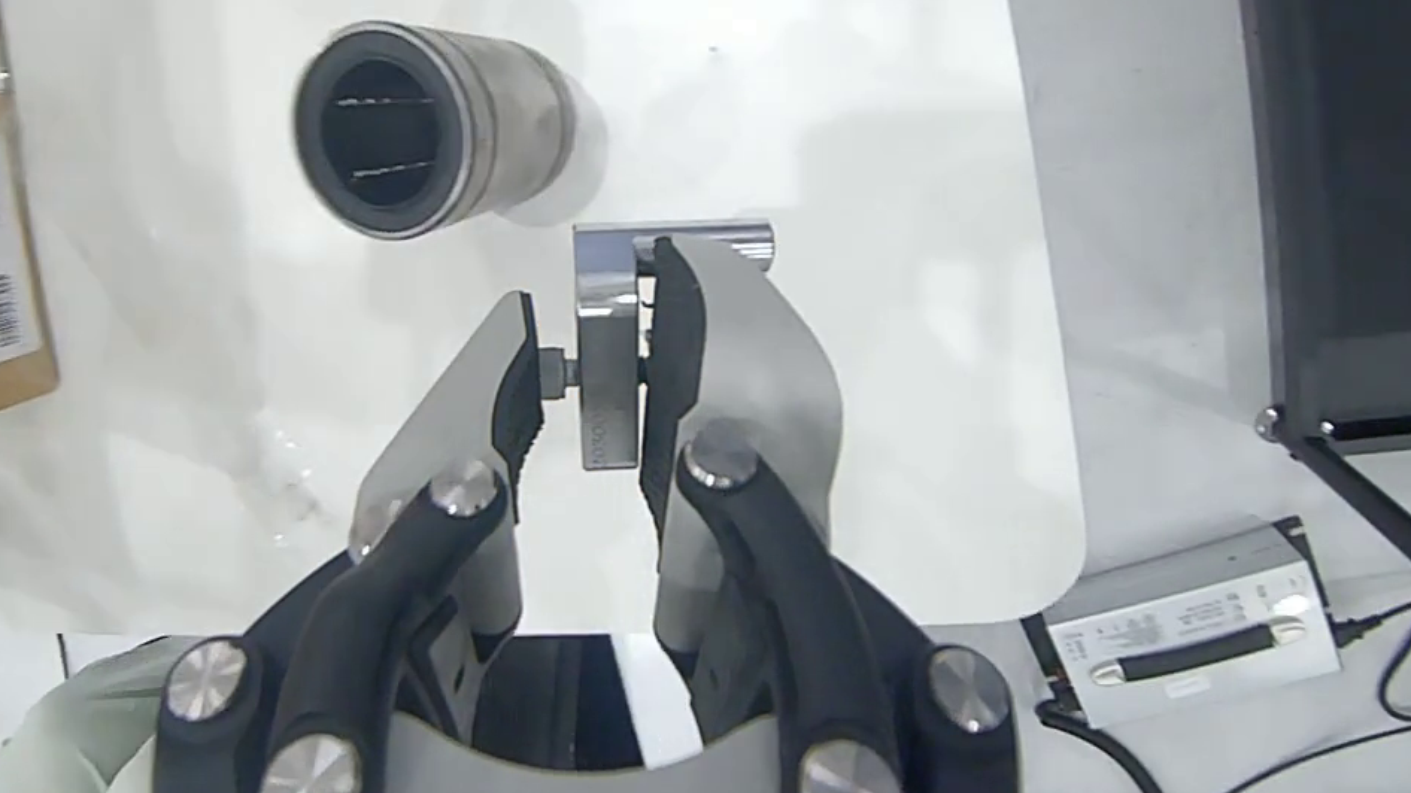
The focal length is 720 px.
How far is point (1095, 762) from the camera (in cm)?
80.6
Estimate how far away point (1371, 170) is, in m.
0.552
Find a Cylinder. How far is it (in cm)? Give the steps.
Pixel: (467, 97)
Opposite edges: (417, 235), (447, 32)
Size in the image = √((447 − 417)² + (235 − 32)²) = 205 px
Physical size ≈ 4.9 cm
Depth = focal length × physical size / size in the image = 720 × 4.9 / 205 = 17.2 cm
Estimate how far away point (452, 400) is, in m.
0.103
